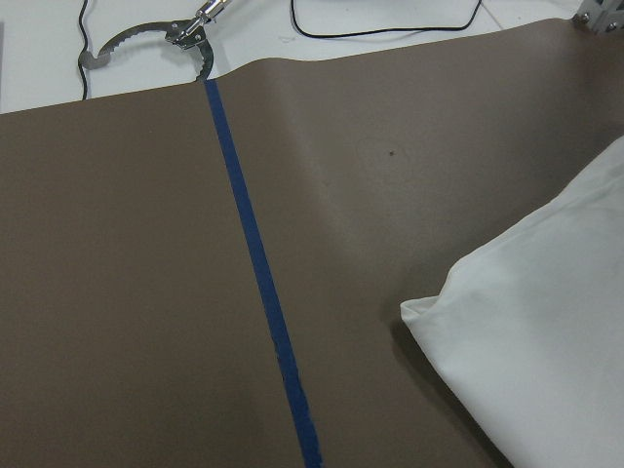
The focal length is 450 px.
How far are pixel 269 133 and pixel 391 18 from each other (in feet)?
1.198

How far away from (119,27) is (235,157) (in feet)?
1.205

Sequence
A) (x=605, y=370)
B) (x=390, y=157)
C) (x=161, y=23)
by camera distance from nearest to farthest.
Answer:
1. (x=605, y=370)
2. (x=390, y=157)
3. (x=161, y=23)

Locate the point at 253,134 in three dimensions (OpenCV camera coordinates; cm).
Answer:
(-4.6, -8.0, 35.5)

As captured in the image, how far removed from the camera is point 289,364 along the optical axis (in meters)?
0.265

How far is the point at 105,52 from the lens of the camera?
1.746 ft

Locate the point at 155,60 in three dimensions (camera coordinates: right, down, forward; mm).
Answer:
(-189, -212, 546)

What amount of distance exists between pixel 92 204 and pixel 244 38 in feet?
1.165

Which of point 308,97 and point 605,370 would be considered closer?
point 605,370

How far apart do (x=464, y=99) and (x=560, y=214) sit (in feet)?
0.414

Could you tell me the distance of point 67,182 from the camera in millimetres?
324

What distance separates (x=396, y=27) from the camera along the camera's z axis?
605 millimetres

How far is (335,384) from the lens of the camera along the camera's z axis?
26.1 cm

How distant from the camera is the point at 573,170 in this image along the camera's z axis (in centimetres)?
35.4

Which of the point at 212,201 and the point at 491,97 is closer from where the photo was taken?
the point at 212,201

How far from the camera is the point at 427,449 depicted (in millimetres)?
246

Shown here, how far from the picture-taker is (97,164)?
13.13 inches

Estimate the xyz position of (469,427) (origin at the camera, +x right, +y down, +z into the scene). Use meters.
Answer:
(0.088, 0.107, 0.253)

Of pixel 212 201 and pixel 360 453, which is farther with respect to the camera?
pixel 212 201

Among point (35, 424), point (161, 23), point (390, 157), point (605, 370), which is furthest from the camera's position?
point (161, 23)

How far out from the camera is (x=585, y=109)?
1.271 feet

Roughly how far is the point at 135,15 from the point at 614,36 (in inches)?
21.96

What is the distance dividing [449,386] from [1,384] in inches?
9.95
